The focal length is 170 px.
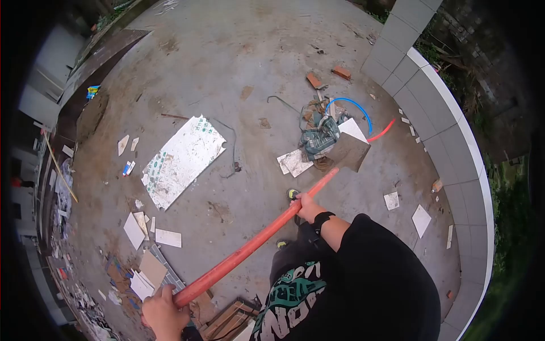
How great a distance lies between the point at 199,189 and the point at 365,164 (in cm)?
145.0

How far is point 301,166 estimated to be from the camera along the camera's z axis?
1359 mm

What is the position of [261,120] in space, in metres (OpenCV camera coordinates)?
(-0.130, -0.452, 1.444)

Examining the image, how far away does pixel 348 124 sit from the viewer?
1.424m

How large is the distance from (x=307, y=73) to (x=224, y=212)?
1510 millimetres

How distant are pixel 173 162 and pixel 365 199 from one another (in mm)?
1722

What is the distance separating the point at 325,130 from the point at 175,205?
4.684 ft

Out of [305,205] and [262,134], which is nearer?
[305,205]

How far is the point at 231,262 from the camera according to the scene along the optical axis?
35.7cm

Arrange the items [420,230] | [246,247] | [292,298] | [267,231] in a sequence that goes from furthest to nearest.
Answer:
[420,230], [267,231], [246,247], [292,298]

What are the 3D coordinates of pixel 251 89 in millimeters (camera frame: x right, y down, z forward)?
(-236, -790, 1502)

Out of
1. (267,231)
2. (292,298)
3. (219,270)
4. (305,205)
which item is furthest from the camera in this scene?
(305,205)

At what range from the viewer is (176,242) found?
127.3 centimetres

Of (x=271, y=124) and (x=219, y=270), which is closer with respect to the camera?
(x=219, y=270)

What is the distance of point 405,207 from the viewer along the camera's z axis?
131.9 cm

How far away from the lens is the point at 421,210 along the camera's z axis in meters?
1.306

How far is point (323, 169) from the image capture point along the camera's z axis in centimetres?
137.2

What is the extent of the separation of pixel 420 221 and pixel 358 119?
1.232 m

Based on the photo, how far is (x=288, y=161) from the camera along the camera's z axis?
53.98 inches

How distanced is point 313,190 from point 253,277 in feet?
3.367

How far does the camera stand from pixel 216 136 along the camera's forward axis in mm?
1399

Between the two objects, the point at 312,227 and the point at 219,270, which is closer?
the point at 219,270

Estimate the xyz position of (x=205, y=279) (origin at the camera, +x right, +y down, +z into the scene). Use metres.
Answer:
(-0.154, 0.229, 0.303)
